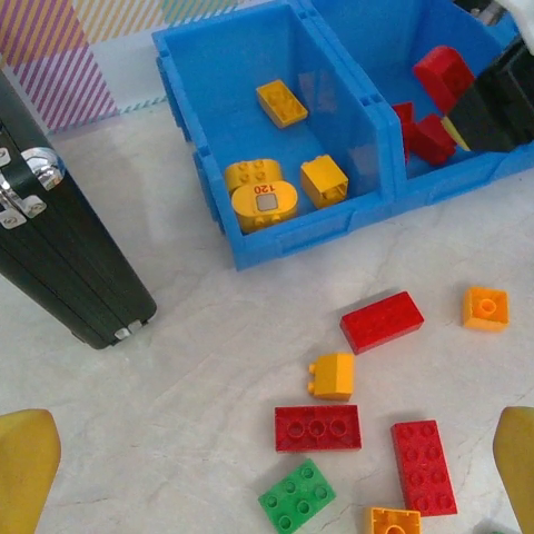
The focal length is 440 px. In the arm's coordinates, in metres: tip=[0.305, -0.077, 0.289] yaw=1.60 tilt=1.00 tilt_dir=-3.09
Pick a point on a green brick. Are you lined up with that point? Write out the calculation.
Green brick: pixel (304, 492)
Where the gripper would land if lowered straight down: (288, 503)
Gap right in the picture: about 0.012 m
Gap up in the picture: about 0.007 m
Picture right, in the arm's axes = (cos(yaw), sin(yaw)) = (cos(1.60), sin(1.60)) = (-0.029, 1.000)
Picture up, in the arm's axes = (-sin(yaw), cos(yaw)) = (-1.000, -0.029)
Move = gap right * picture right + gap up * picture up = 0.012 * (-0.029, 1.000) + 0.007 * (-1.000, -0.029) = (-0.007, 0.012) m
New position = tip + move = (0.305, -0.077) + (-0.007, 0.012) = (0.298, -0.065) m
Distance to move = sqrt((-0.007)^2 + 0.012^2) = 0.014 m
Lined up (within 0.02 m)? 0.014 < 0.02, so yes
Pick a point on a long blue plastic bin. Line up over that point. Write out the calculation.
Long blue plastic bin: pixel (346, 55)
Where the gripper would land if lowered straight down: (288, 503)
Gap right in the picture: about 0.063 m
Gap up in the picture: about 0.354 m
Picture right, in the arm's axes = (cos(yaw), sin(yaw)) = (cos(1.60), sin(1.60)) = (-0.029, 1.000)
Picture up, in the arm's axes = (-sin(yaw), cos(yaw)) = (-1.000, -0.029)
Move = gap right * picture right + gap up * picture up = 0.063 * (-0.029, 1.000) + 0.354 * (-1.000, -0.029) = (-0.356, 0.053) m
New position = tip + move = (0.305, -0.077) + (-0.356, 0.053) = (-0.051, -0.024) m
Distance to move = sqrt((-0.356)^2 + 0.053^2) = 0.360 m
Lined up before moving (within 0.02 m)? 0.360 >= 0.02, so no
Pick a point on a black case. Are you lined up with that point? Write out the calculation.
Black case: pixel (2, 194)
Where the gripper would land if lowered straight down: (288, 503)
Gap right in the picture: about -0.132 m
Gap up in the picture: about 0.122 m
Picture right, in the arm's axes = (cos(yaw), sin(yaw)) = (cos(1.60), sin(1.60)) = (-0.029, 1.000)
Picture up, in the arm's axes = (-sin(yaw), cos(yaw)) = (-1.000, -0.029)
Move = gap right * picture right + gap up * picture up = -0.132 * (-0.029, 1.000) + 0.122 * (-1.000, -0.029) = (-0.118, -0.136) m
New position = tip + move = (0.305, -0.077) + (-0.118, -0.136) = (0.187, -0.213) m
Distance to move = sqrt((-0.118)^2 + (-0.136)^2) = 0.180 m
Lined up (within 0.02 m)? 0.180 >= 0.02, so no
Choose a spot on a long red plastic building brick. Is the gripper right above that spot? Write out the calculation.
Long red plastic building brick: pixel (427, 490)
Where the gripper would land if lowered straight down: (288, 503)
Gap right in the picture: about 0.099 m
Gap up in the picture: about 0.007 m
Picture right, in the arm's axes = (cos(yaw), sin(yaw)) = (cos(1.60), sin(1.60)) = (-0.029, 1.000)
Picture up, in the arm's axes = (-sin(yaw), cos(yaw)) = (-1.000, -0.029)
Move = gap right * picture right + gap up * picture up = 0.099 * (-0.029, 1.000) + 0.007 * (-1.000, -0.029) = (-0.010, 0.099) m
New position = tip + move = (0.305, -0.077) + (-0.010, 0.099) = (0.295, 0.022) m
Distance to move = sqrt((-0.010)^2 + 0.099^2) = 0.100 m
Lined up (within 0.02 m)? 0.100 >= 0.02, so no
